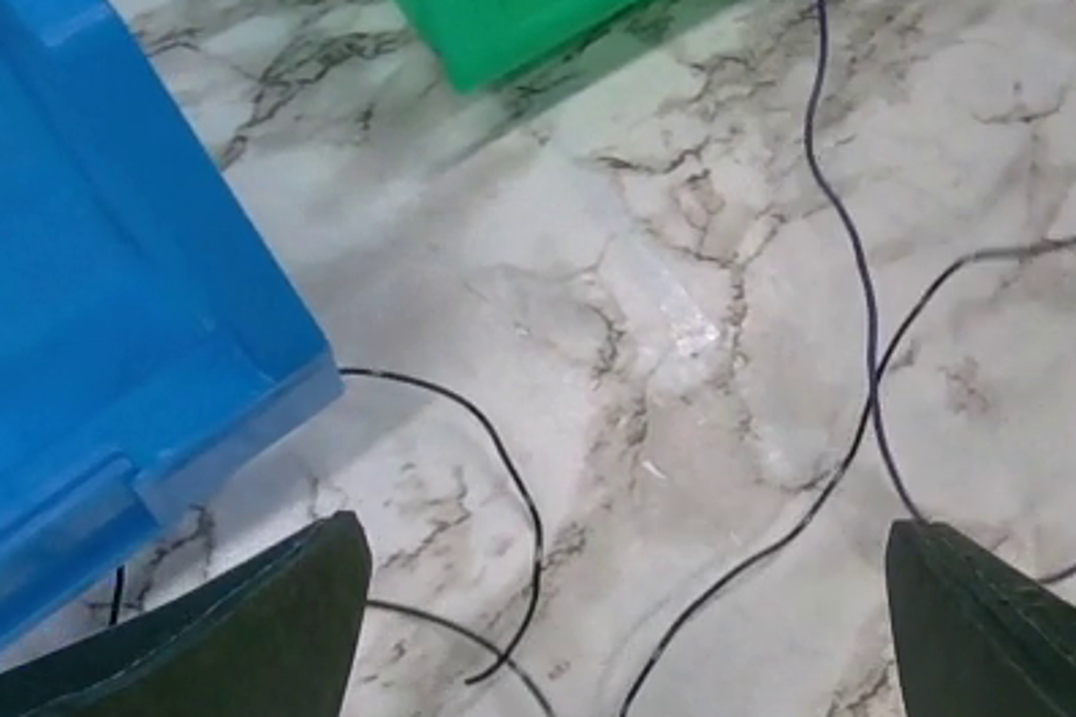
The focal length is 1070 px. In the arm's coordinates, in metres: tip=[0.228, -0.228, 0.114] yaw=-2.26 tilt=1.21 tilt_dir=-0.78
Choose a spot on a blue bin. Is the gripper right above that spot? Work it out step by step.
Blue bin: pixel (58, 335)
Going straight down, the gripper lands at: (560, 636)
Gap right in the image ≈ -0.113 m
Gap up in the image ≈ 0.061 m
Image right, in the arm's axes = (cos(yaw), sin(yaw)) = (cos(-2.26), sin(-2.26)) = (-0.636, -0.772)
Image up, in the arm's axes = (-sin(yaw), cos(yaw)) = (0.772, -0.636)
Move = gap right × image right + gap up × image up = -0.113 × (-0.636, -0.772) + 0.061 × (0.772, -0.636) = (0.119, 0.048) m
New position = tip + move = (0.228, -0.228) + (0.119, 0.048) = (0.347, -0.180) m
Distance to move = √(0.119² + 0.048²) = 0.128 m
Lined up (within 0.02 m)? 0.128 ≥ 0.02, so no
